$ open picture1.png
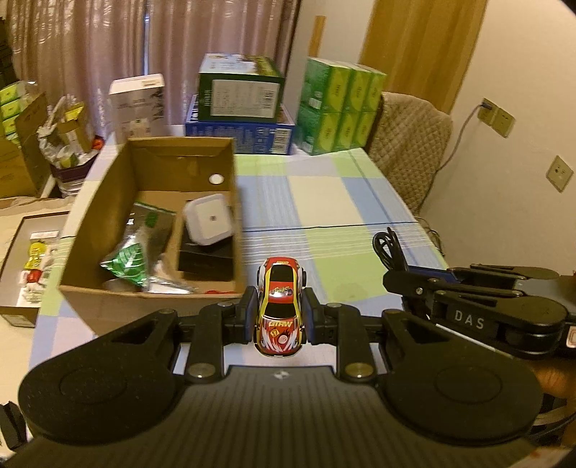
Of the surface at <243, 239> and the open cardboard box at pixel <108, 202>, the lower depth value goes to the open cardboard box at pixel <108, 202>.
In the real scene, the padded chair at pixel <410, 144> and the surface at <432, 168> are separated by 7.5 inches, point to point.
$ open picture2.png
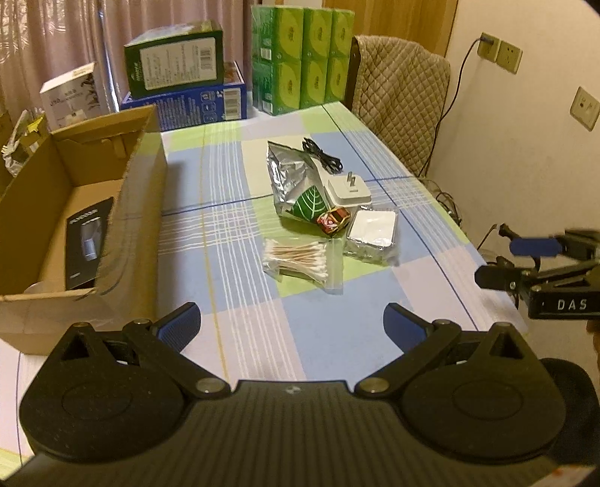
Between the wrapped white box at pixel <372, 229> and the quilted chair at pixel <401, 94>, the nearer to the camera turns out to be the wrapped white box.
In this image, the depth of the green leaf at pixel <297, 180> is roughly 15.8 inches.
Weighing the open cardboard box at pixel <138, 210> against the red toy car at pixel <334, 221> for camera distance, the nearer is the open cardboard box.
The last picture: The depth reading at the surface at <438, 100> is 32.4 inches.
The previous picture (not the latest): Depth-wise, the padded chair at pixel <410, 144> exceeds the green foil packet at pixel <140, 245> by 22.0 inches.
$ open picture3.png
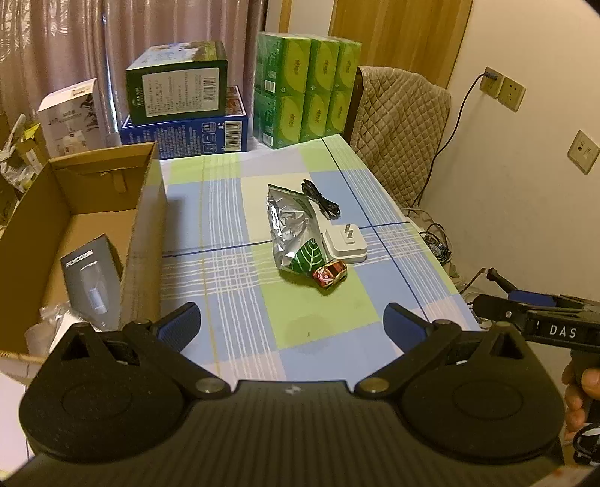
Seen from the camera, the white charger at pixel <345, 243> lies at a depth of 16.6 inches.
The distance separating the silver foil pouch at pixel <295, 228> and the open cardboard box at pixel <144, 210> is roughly 8.5 inches.
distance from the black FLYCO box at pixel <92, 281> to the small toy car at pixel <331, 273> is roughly 12.3 inches
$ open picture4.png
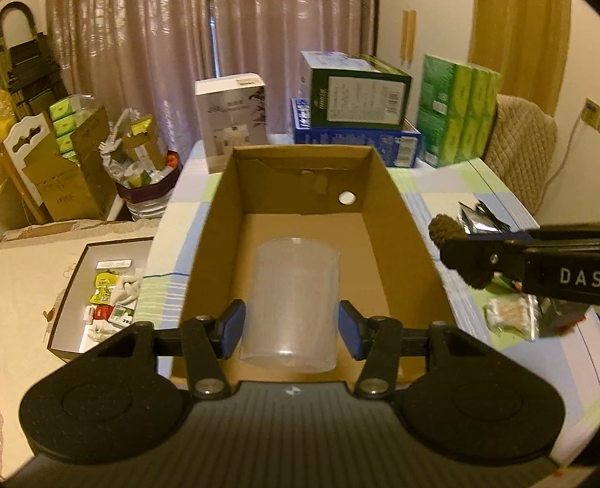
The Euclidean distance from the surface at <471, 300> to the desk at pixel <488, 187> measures 14.3 inches.
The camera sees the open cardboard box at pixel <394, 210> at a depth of 12.6 inches.
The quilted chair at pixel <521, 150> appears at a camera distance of 27.1 inches.
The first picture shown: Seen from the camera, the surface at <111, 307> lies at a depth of 9.4 inches.
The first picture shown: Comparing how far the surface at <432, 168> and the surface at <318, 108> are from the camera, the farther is the surface at <432, 168>.
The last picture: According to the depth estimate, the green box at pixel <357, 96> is 18.9 inches from the camera.
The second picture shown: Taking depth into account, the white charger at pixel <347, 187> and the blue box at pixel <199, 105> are 14.6 inches apart.
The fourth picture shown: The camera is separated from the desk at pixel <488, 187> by 21.7 inches.
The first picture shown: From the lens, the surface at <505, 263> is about 28.8 inches away.
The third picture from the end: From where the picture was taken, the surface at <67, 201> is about 15.2 inches away.
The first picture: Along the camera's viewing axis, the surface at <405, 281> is 7.4 inches out.
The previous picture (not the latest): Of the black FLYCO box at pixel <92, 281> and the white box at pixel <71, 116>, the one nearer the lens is the black FLYCO box.
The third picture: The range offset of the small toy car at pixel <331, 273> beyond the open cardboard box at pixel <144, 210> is 3.0 inches.
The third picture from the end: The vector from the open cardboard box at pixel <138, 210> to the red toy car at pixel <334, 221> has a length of 9.3 inches.
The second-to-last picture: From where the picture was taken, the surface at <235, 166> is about 22.4 inches away.
